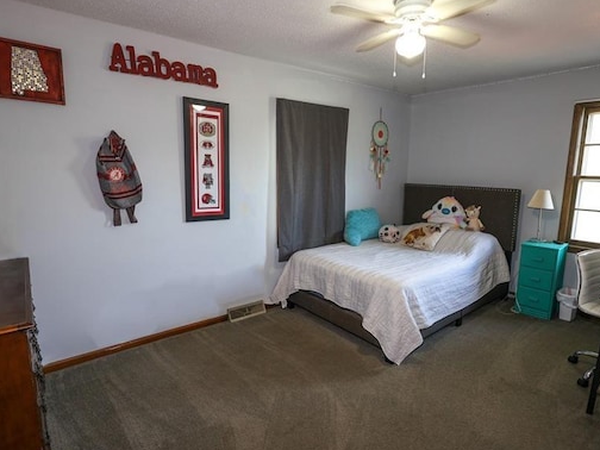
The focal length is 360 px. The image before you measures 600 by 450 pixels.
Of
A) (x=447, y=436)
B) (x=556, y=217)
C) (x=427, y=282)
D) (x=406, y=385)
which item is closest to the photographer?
(x=447, y=436)

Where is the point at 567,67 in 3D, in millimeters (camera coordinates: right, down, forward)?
(2501, -1472, 3257)

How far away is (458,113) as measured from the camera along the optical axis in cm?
430

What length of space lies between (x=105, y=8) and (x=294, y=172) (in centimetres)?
193

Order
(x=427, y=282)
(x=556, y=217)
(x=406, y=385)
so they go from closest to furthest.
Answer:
(x=406, y=385) → (x=427, y=282) → (x=556, y=217)

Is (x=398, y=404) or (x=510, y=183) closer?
(x=398, y=404)

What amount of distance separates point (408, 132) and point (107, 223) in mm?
3784

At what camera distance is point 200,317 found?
3326mm

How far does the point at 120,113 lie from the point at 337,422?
8.39ft

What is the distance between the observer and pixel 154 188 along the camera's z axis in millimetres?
2923

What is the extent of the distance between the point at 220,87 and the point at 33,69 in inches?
50.4

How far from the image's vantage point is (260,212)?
357 cm

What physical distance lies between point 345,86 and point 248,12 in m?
1.90

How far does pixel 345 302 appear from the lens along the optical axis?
3038mm

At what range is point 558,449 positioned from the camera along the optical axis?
1.78m

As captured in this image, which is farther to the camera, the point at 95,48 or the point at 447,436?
the point at 95,48

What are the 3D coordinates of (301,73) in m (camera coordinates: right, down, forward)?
(0.03, -1.52, 3.66)

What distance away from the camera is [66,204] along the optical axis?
258 centimetres

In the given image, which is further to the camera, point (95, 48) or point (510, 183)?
point (510, 183)

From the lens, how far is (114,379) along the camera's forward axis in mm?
2525

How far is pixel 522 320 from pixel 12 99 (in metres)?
4.39

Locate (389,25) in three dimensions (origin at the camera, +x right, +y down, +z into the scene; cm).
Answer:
(59, -129, 233)

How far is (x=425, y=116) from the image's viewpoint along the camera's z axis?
466 cm
